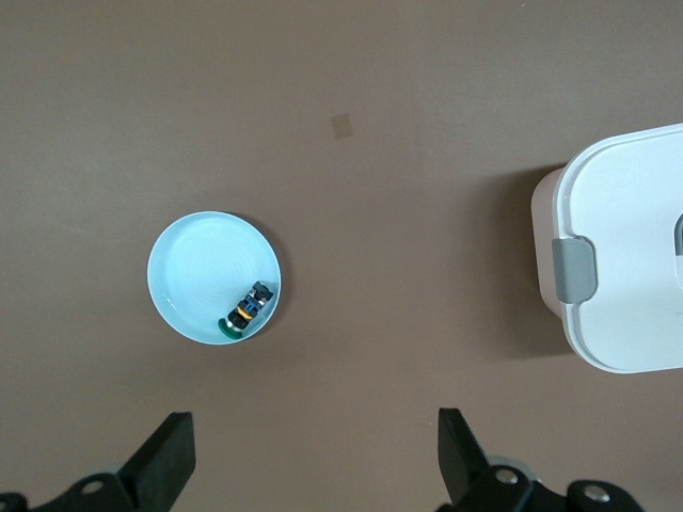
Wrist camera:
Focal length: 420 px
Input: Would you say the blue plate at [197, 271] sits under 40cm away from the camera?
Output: No.
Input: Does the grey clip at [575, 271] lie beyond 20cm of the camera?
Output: Yes.
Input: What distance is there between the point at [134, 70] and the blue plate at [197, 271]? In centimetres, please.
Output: Approx. 27.8cm.
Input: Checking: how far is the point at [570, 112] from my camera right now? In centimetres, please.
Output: Approx. 52.0cm.
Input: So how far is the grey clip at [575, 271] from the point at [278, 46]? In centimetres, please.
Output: Approx. 44.1cm.
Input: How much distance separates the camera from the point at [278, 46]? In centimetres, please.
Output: Approx. 52.8cm.
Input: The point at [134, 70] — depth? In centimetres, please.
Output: Approx. 54.2cm.
